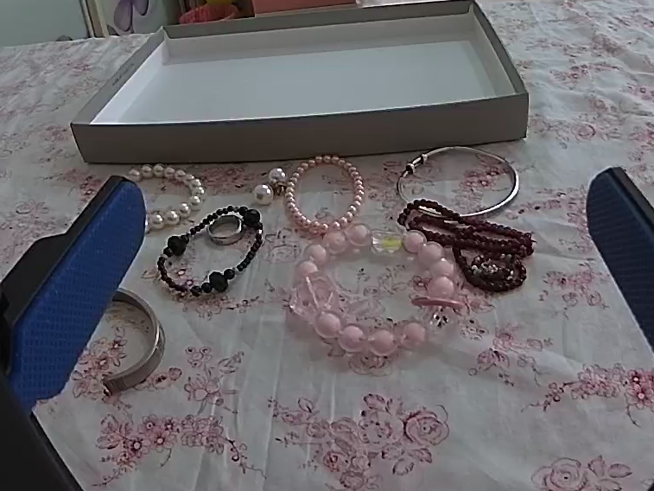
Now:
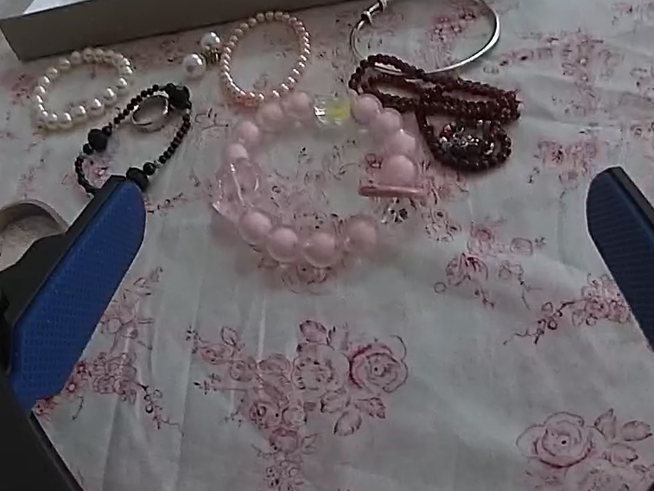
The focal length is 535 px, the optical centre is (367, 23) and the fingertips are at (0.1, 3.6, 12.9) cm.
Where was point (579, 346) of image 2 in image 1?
[576, 413]
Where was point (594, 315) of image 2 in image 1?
[588, 392]
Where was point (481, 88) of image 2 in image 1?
[504, 230]
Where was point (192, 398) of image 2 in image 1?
[273, 449]
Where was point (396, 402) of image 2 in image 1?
[440, 451]
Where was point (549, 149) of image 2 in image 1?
[556, 277]
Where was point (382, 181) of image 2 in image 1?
[429, 294]
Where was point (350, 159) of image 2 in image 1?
[400, 279]
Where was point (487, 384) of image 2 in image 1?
[508, 439]
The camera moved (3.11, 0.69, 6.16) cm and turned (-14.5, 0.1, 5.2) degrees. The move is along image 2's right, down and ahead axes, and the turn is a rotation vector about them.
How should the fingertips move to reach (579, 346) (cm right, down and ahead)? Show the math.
Same point in image 1: (576, 413)
Lens distortion: too large to triangulate
Depth: about 12.4 cm
Right of the camera: about 6.1 cm
Down from the camera: about 9.2 cm
Offset = (right, down, depth) - fingertips = (6.1, 9.2, 12.4) - (0.1, 3.6, 12.9) = (6.0, 5.6, -0.5) cm
Between the fingers? no
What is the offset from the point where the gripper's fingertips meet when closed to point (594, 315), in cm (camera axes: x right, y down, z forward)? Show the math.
Same point in image 1: (588, 392)
Lens distortion: too large to triangulate
Depth: about 13.1 cm
Right of the camera: about 6.7 cm
Down from the camera: about 8.6 cm
Offset = (right, down, depth) - fingertips = (6.7, 8.6, 13.1) - (0.1, 3.6, 12.9) = (6.6, 5.0, 0.2) cm
Between the fingers? no
